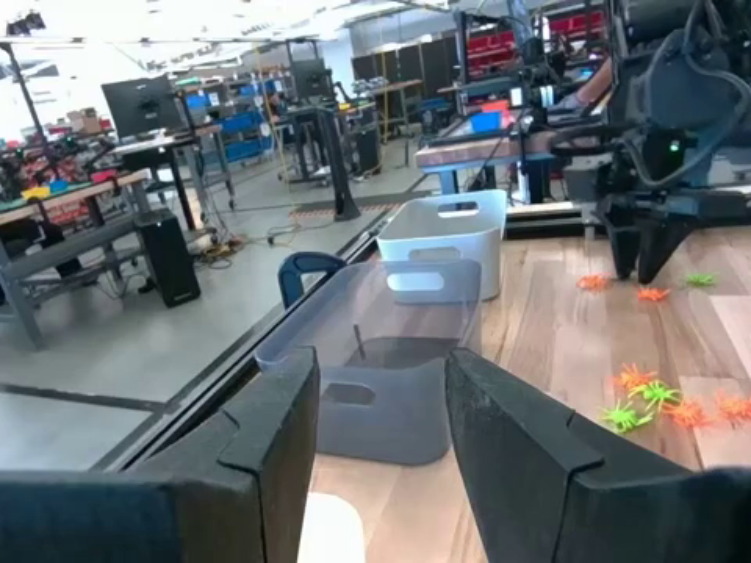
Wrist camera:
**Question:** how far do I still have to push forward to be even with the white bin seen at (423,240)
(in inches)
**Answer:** About 17.1 in along the axis.

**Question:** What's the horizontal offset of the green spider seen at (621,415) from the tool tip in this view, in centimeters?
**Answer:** That's 18.5 cm to the right.

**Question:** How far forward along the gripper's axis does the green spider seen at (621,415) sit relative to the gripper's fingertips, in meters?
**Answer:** The green spider seen at (621,415): 0.204 m.

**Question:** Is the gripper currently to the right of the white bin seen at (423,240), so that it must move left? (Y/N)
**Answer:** N.

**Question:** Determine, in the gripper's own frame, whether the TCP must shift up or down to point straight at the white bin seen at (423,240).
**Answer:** The gripper should go down.

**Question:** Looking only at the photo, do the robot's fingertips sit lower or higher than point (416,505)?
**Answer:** In the photo, the robot's fingertips appear higher than point (416,505).

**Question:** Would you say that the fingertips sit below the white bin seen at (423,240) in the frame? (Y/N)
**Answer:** Y.

